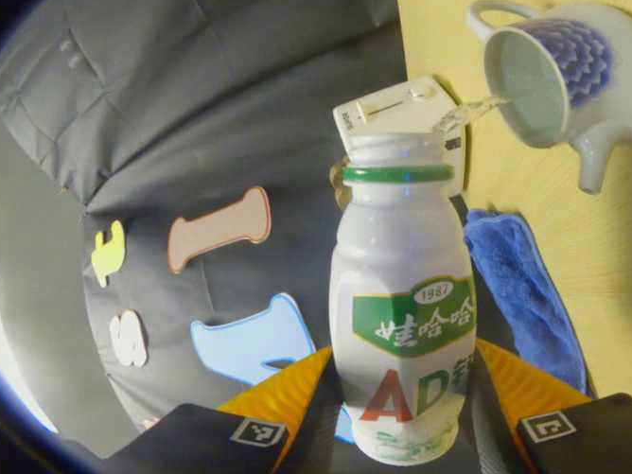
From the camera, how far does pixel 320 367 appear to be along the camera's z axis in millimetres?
112

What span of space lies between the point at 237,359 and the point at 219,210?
1.279 ft

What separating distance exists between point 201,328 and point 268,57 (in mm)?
723

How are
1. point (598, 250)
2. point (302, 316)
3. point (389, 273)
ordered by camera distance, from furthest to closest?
point (302, 316) > point (598, 250) > point (389, 273)

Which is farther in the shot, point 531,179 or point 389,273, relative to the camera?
point 531,179

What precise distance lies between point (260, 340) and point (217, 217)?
0.340 m

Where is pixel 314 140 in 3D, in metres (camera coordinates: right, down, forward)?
(-0.011, -0.249, 0.658)

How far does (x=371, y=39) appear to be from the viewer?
539 millimetres

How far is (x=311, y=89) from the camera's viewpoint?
665 millimetres

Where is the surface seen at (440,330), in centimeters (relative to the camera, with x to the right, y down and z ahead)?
(3.7, 3.5, 8.4)

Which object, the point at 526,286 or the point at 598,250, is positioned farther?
the point at 526,286

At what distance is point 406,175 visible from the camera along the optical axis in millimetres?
79

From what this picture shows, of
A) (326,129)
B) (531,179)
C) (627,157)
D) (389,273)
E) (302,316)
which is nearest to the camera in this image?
(389,273)

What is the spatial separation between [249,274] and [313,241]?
16.5 cm

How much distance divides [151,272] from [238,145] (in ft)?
1.535

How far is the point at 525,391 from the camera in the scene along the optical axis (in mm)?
69

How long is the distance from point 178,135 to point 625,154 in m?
0.953

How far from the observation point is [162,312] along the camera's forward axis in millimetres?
711

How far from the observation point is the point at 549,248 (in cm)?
26.7

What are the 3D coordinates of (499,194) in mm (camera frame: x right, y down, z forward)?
(260, -68, 366)

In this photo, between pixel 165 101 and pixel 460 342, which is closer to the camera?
pixel 460 342

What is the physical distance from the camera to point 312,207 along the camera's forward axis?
60.6cm

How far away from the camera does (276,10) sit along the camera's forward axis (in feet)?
1.492
